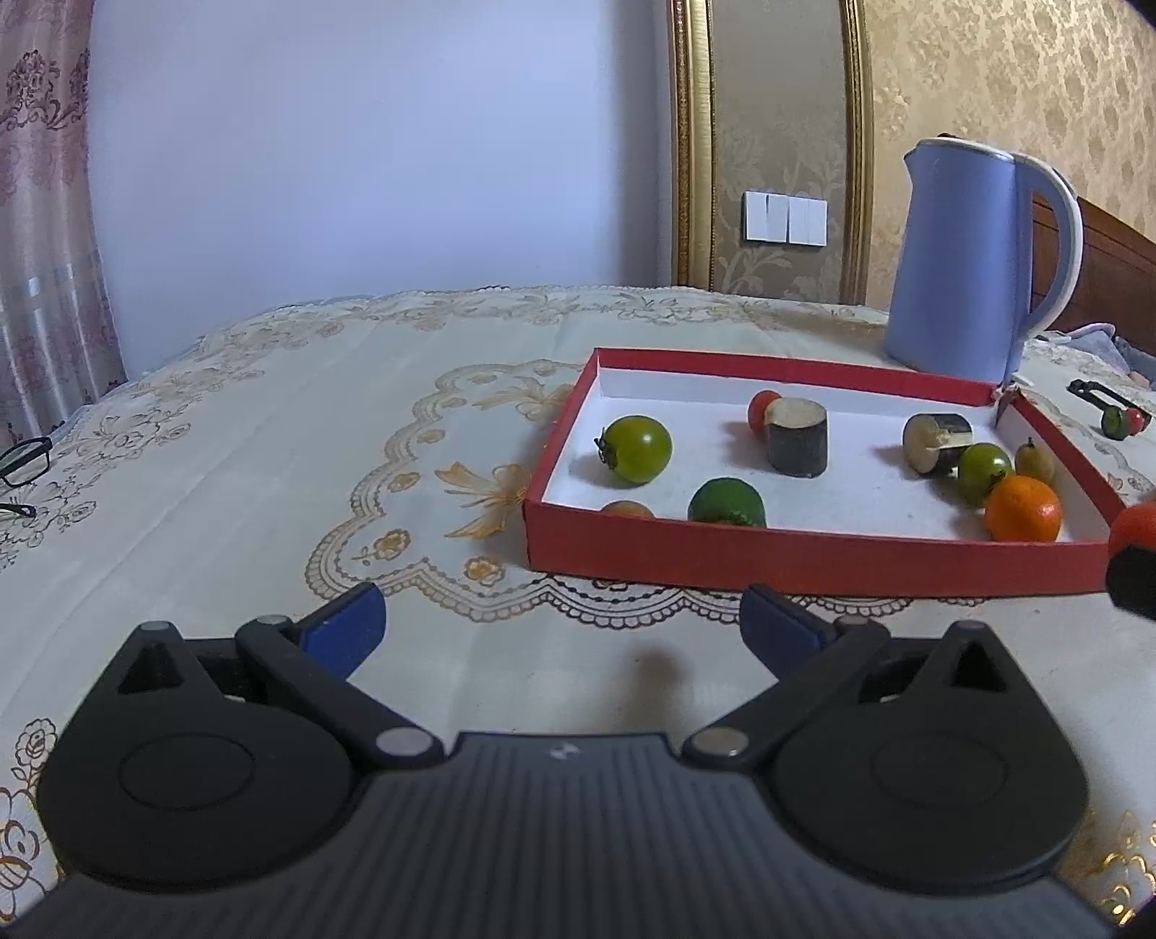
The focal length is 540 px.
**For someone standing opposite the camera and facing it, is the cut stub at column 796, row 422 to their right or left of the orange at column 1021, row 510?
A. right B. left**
A.

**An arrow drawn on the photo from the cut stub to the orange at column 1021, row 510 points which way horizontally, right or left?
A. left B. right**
B.

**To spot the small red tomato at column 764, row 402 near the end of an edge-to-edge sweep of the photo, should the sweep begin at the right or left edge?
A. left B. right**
A.

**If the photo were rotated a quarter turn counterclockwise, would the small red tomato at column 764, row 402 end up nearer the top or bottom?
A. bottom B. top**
B.

